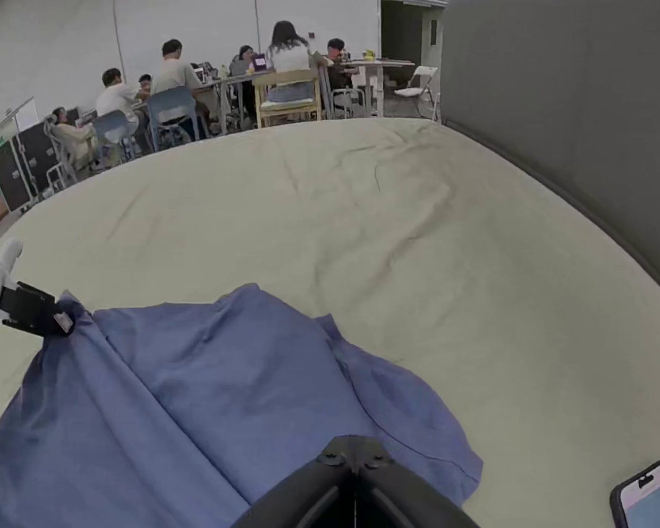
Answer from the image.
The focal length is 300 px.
Is it the spot at pixel (387, 360) or the spot at pixel (272, 274) that's closer to the camera? Answer in a sentence.
Answer:
Between the spot at pixel (387, 360) and the spot at pixel (272, 274), the one that comes first in depth is the spot at pixel (387, 360).
What's nearer the camera in this picture, the spot at pixel (352, 111) or the spot at pixel (133, 185)? Answer in a sentence.
Answer:
Comparing the spot at pixel (352, 111) and the spot at pixel (133, 185), the smaller distance from the camera belongs to the spot at pixel (133, 185).
which of the spot at pixel (159, 145) and the spot at pixel (360, 352) does the camera see from farther away
Answer in a sentence.
Answer:
Comparing how far the spot at pixel (159, 145) and the spot at pixel (360, 352) are from the camera, the farther is the spot at pixel (159, 145).
Give me the depth of the spot at pixel (110, 288). Measure in mm. Answer in a sentence.
Answer:
The camera is separated from the spot at pixel (110, 288) by 374 mm.
How far do you reckon the spot at pixel (110, 288) is from the spot at pixel (159, 145)? Measure in mm. Answer in a sentence.
Answer:
The segment joining the spot at pixel (110, 288) and the spot at pixel (159, 145) has a length of 2994 mm.
